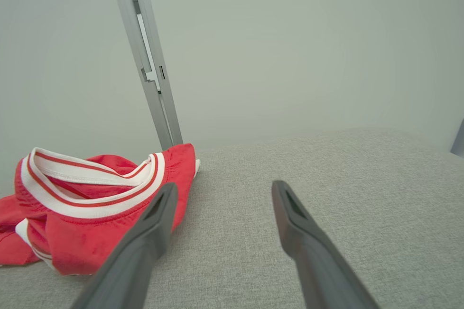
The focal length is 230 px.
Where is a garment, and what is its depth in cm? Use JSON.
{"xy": [79, 200], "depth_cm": 21.3}
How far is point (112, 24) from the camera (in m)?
0.596
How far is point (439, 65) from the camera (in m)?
0.652
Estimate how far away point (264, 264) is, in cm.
21.6
